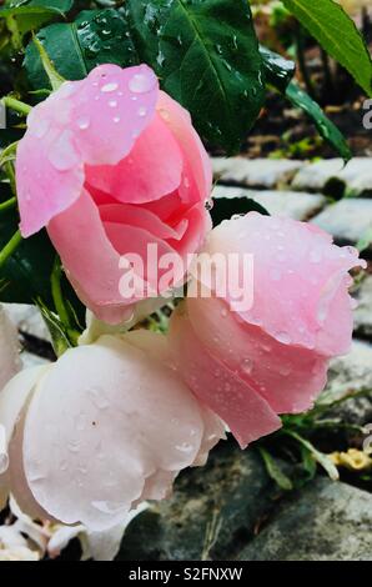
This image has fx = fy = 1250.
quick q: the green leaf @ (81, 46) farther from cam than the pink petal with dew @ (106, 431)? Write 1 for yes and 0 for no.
1
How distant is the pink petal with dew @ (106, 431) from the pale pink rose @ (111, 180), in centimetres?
approximately 6.7 cm
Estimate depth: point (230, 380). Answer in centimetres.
approximately 33.0 cm
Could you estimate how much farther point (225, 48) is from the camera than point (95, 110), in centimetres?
approximately 9.0 cm
